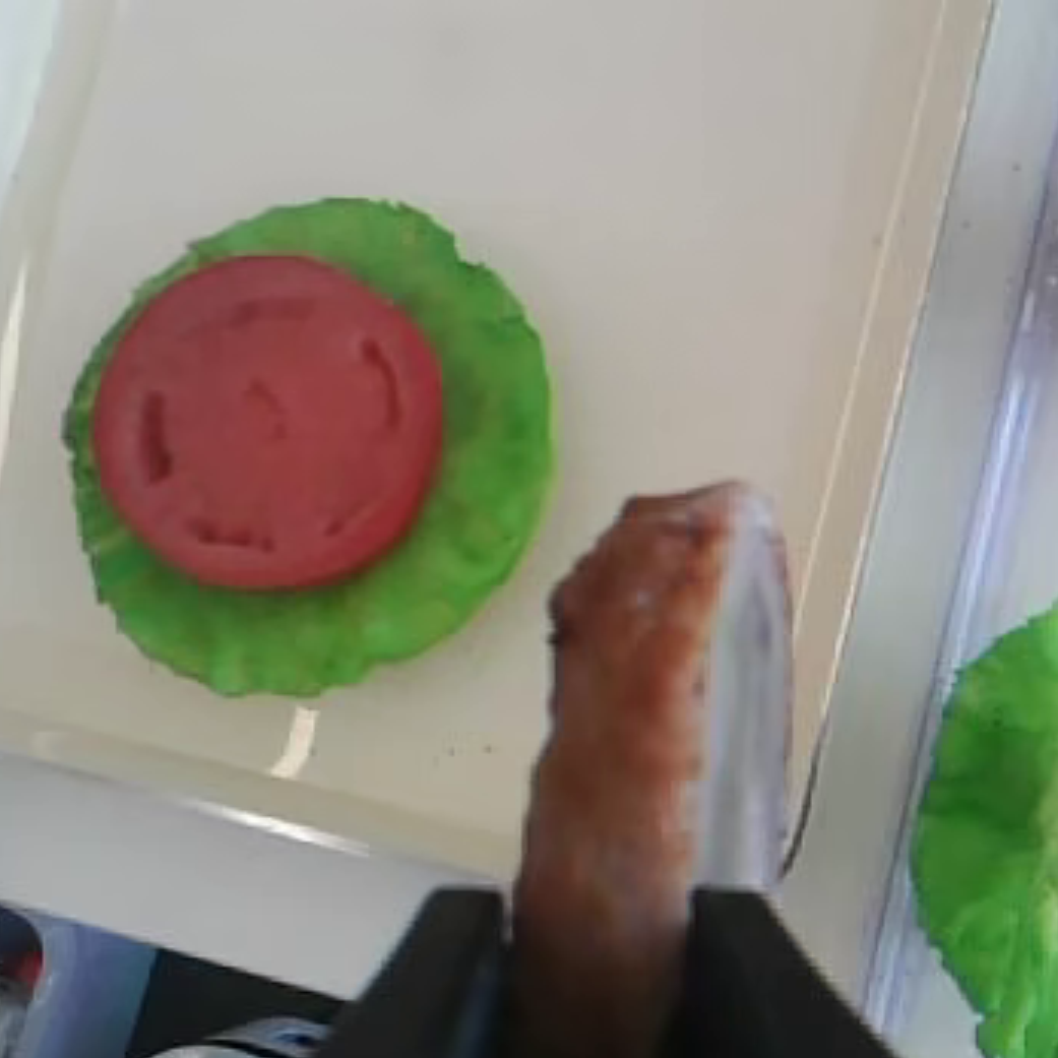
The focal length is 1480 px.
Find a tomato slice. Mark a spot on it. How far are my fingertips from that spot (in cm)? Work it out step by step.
Where the fingertips would meet: at (591, 988), depth: about 12.2 cm
Tomato slice: at (266, 403), depth: about 35.0 cm
Forward = object depth - fingertip depth = 35.0 - 12.2 = 22.8 cm
Right of the fingertips: about -7.7 cm
Down from the fingertips: about -9.1 cm
Distance = sqrt(forward^2 + right^2 + down^2) = sqrt(22.8^2 + (-7.7)^2 + (-9.1)^2) = 25.7 cm
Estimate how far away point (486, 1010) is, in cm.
10.3
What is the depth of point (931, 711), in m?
0.34
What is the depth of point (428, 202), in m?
0.38
